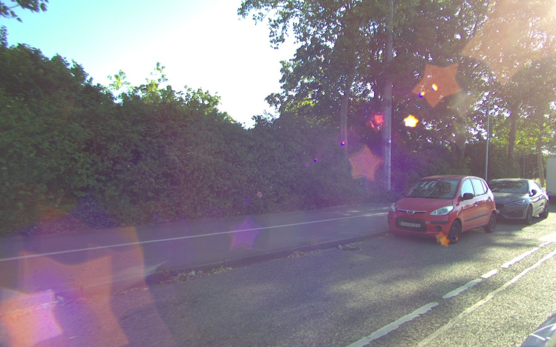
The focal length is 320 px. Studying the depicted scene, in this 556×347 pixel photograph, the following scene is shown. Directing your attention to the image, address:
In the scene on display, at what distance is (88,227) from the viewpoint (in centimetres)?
714

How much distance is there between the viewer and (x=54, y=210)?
22.6 feet

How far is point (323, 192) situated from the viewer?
12.0 meters

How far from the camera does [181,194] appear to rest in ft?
29.0

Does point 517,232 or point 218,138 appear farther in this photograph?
point 218,138

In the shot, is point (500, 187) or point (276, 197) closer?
point (276, 197)

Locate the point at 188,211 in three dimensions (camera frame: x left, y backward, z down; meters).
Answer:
(2.44, -8.75, 0.99)

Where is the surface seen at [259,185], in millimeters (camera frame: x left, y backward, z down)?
(586, -10278, 379)

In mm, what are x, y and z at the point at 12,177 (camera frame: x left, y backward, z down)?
(5362, -6567, 78)

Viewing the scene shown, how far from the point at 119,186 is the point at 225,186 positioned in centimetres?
279

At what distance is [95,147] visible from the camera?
305 inches

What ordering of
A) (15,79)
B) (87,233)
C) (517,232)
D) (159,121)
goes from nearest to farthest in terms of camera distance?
(87,233) → (15,79) → (517,232) → (159,121)

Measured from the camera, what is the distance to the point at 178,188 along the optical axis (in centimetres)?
863

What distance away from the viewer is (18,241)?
5876 mm

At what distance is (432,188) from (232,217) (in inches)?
231

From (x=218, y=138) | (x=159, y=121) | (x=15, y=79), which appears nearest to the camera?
(x=15, y=79)

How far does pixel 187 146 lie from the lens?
8.93 metres

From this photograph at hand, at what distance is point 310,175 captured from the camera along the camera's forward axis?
11.6 meters

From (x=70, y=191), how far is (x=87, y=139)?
130 centimetres

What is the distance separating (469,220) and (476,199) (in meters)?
0.63

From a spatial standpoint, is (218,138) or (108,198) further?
(218,138)

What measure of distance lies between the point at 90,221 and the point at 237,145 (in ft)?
14.9

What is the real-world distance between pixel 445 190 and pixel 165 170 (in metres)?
7.81
